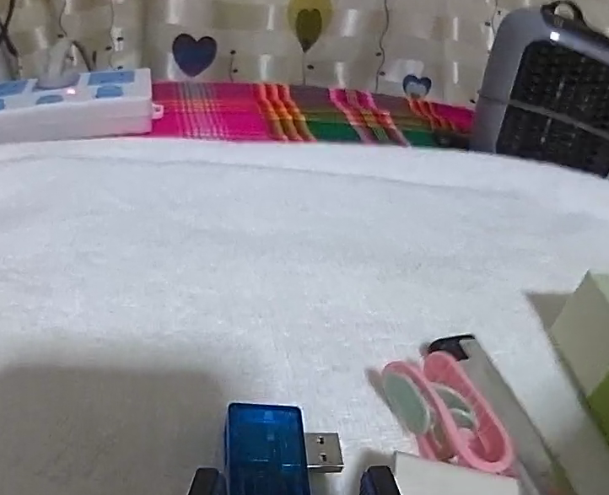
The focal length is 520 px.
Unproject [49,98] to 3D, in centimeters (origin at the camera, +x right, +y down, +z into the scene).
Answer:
(-16.9, -10.8, 31.4)

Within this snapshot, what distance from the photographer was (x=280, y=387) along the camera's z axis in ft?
0.54

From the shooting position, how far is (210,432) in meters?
0.15

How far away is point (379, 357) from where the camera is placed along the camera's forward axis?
0.599 ft

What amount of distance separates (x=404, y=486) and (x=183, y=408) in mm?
71

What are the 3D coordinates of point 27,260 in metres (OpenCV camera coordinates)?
(-0.113, 0.001, 0.192)

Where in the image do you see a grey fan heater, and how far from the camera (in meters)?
[561,93], 0.317 meters

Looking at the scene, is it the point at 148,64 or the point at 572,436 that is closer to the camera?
the point at 572,436

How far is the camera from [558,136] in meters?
0.33

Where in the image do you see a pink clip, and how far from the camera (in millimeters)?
(447, 417), 147 millimeters

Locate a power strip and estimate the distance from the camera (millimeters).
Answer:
[21, 105], 302 millimeters

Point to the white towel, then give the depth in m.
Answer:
(38,367), 0.152 m

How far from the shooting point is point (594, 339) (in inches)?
7.13

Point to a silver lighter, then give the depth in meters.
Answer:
(519, 443), 0.155 meters

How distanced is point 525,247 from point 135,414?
21.2cm

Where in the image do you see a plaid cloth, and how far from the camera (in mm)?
[308,114], 402 mm

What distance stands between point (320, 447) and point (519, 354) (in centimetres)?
9.9

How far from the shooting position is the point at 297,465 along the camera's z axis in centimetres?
12.8

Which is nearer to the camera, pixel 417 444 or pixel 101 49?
pixel 417 444

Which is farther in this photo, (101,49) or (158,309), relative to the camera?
(101,49)

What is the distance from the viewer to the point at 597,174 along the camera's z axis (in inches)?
13.41

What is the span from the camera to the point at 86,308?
17.6 centimetres

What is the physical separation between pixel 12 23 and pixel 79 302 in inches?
18.18
